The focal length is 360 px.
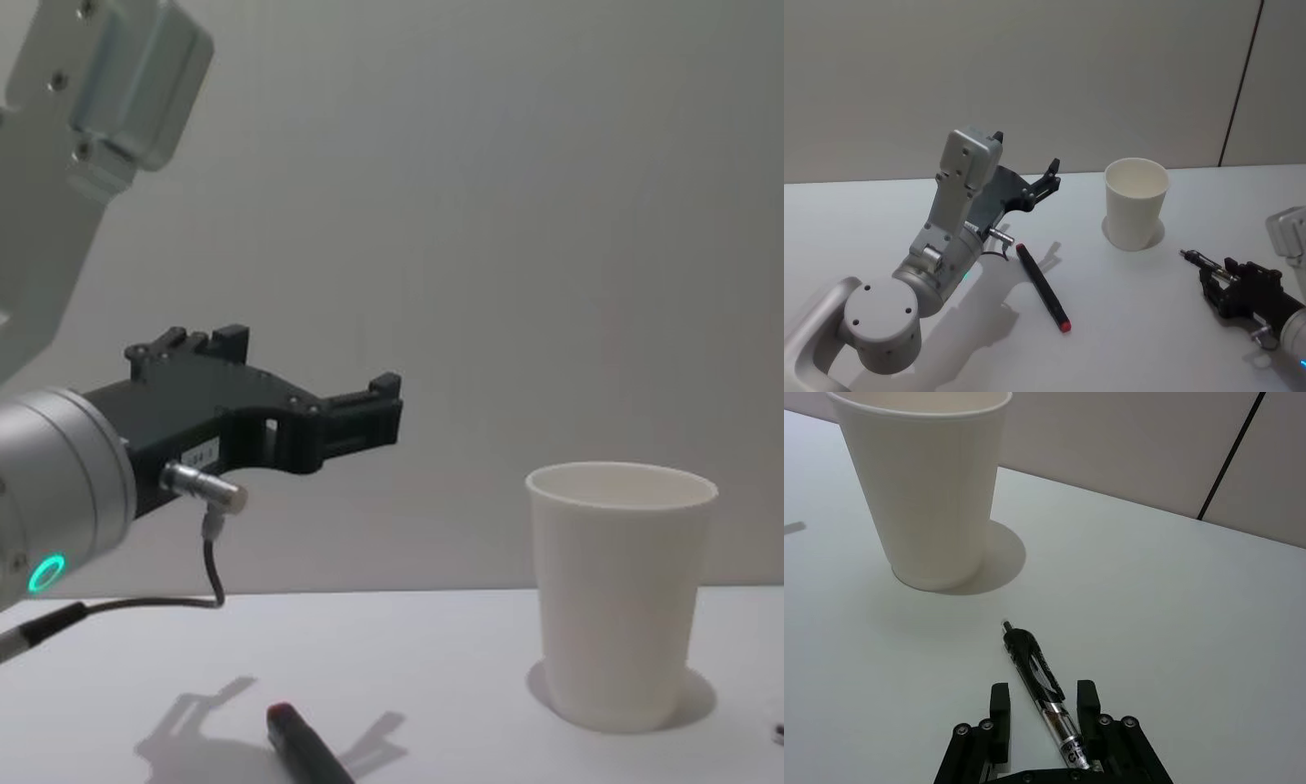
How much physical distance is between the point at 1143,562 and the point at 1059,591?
7.3 centimetres

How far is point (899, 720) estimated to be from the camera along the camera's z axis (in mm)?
176

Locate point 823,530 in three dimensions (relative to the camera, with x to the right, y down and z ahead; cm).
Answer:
(-17.0, -4.4, 26.9)

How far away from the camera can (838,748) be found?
164mm

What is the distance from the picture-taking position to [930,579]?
22.7cm

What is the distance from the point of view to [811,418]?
0.38 m

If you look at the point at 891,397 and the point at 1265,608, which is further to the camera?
the point at 1265,608

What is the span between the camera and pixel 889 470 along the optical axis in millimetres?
163

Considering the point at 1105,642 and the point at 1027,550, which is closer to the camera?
the point at 1105,642

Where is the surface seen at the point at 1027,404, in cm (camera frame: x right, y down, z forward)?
(-1.5, -16.3, 31.9)

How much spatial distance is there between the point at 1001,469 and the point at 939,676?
0.23 m

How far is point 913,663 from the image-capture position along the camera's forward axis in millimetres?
198

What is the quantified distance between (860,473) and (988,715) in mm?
136

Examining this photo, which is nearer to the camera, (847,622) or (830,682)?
(830,682)

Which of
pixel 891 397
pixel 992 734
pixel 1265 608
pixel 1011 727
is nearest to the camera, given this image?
pixel 992 734

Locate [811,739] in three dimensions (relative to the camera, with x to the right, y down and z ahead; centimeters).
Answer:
(-11.2, 7.3, 16.6)

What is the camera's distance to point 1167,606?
24.6 cm

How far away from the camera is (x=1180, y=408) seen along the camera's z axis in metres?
0.28

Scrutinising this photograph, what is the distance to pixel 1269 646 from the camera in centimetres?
22.9

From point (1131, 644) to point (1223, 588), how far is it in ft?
0.31

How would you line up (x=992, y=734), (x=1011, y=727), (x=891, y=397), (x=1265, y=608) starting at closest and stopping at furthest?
(x=992, y=734) → (x=1011, y=727) → (x=891, y=397) → (x=1265, y=608)

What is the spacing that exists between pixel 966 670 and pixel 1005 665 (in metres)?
0.02
